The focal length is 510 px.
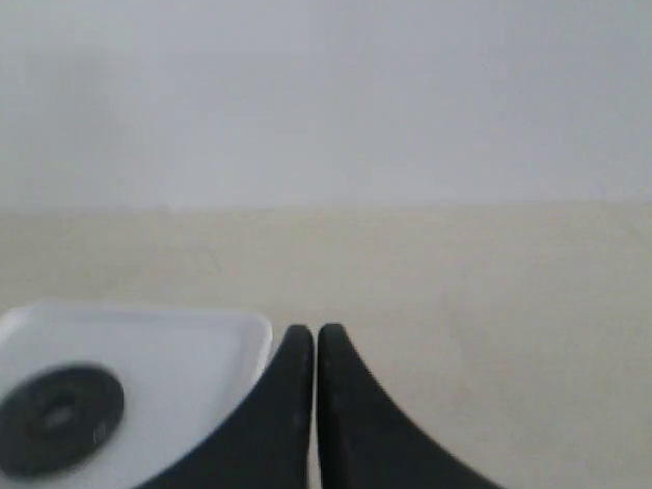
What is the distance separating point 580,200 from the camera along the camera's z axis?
671 millimetres

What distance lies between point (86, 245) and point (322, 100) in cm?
34.7

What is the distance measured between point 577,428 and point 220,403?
0.867 feet

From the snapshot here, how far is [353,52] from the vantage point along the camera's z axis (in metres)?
0.59

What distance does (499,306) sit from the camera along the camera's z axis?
505 millimetres

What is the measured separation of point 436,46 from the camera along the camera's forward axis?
22.82 inches

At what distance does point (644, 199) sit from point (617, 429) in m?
0.41

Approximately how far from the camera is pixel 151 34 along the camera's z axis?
585 millimetres

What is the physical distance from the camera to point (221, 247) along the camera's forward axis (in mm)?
631

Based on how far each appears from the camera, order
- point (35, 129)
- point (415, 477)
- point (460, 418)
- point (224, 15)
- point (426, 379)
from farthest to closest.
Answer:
point (35, 129) → point (224, 15) → point (426, 379) → point (460, 418) → point (415, 477)

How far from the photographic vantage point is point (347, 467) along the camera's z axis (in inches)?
2.56

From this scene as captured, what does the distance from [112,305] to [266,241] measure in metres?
0.20

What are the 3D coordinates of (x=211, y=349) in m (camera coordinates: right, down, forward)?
(-0.103, 0.094, 0.462)

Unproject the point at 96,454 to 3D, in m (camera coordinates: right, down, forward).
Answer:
(-0.160, 0.146, 0.365)

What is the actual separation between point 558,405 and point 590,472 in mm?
58

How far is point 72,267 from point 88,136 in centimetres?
17.1

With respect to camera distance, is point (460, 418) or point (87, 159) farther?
point (87, 159)

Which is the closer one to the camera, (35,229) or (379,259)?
(379,259)

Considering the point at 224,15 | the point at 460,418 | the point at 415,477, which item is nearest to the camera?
the point at 415,477

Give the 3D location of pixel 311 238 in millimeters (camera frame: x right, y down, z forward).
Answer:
(-18, -8, 645)

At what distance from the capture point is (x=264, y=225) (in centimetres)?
68.2

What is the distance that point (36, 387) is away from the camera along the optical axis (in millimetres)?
409

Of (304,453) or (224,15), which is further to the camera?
(224,15)
